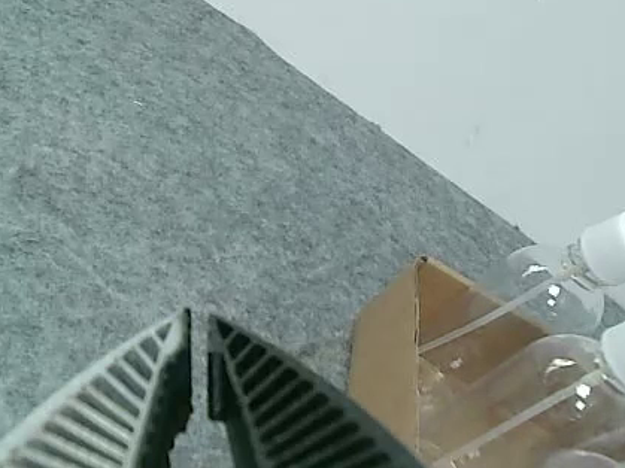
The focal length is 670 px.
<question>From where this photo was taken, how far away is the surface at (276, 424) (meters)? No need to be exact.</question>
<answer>0.10</answer>
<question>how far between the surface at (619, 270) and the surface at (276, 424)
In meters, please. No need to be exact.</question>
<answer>0.19</answer>
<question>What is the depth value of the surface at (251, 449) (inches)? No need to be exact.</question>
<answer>4</answer>
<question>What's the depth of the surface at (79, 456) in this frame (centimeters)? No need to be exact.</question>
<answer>9</answer>
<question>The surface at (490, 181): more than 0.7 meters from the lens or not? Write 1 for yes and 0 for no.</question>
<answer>0</answer>
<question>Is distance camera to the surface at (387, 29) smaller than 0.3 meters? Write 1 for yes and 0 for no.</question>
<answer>0</answer>
